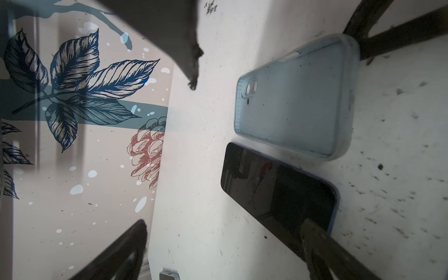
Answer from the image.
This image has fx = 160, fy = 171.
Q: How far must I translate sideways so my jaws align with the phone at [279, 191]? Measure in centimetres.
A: 6.1 centimeters to the right.
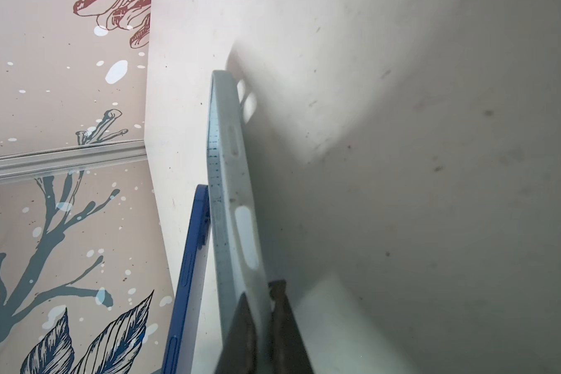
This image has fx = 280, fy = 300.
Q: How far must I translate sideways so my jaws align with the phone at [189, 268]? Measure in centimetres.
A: 4.3 centimeters to the left.
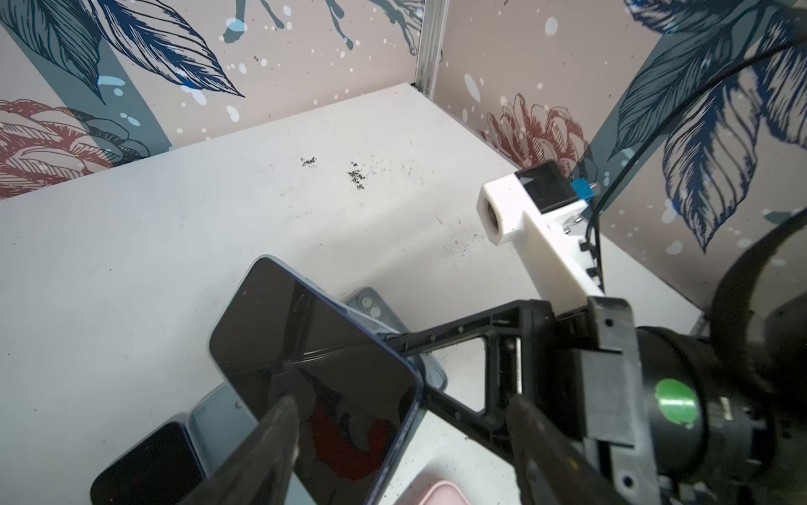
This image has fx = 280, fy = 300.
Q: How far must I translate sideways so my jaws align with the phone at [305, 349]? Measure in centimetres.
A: 5.2 centimeters to the left.
